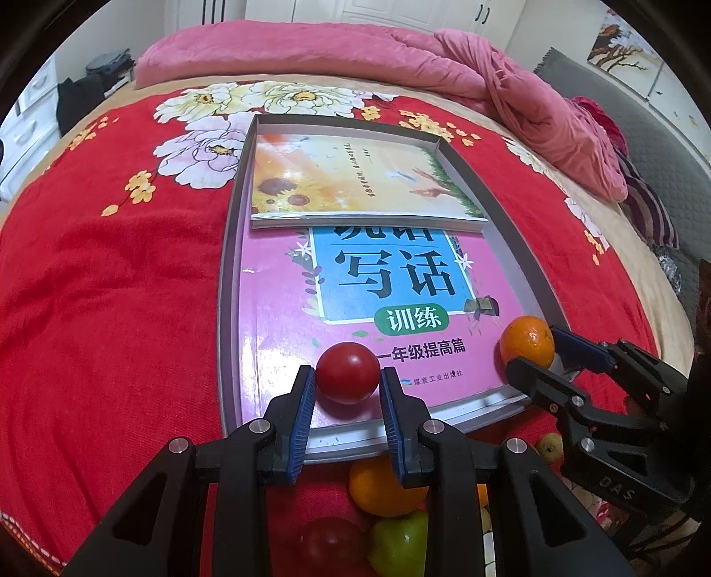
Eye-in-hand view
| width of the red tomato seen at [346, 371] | 0.028 metres |
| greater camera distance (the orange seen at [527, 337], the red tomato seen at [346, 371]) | the orange |
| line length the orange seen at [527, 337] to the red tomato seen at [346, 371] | 0.114 metres |
